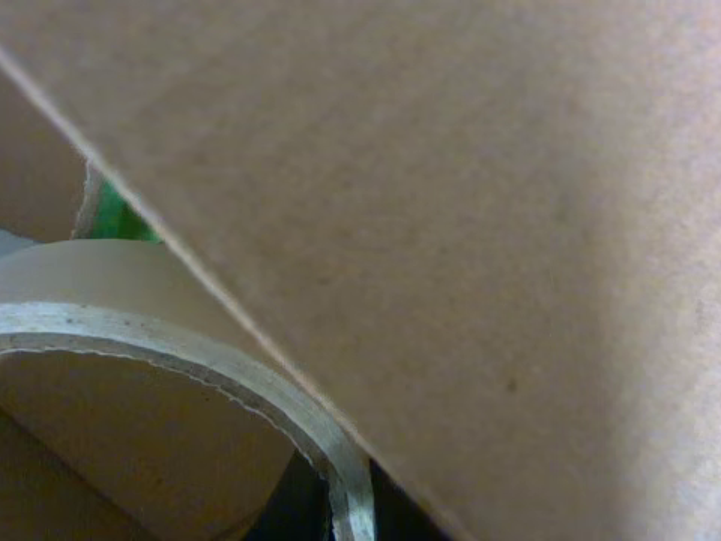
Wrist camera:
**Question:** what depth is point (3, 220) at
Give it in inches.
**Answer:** roughly 5.4 in

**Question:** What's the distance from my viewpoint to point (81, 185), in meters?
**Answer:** roughly 0.133 m

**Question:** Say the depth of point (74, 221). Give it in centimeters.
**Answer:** roughly 13.6 cm

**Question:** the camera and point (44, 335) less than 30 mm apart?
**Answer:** no

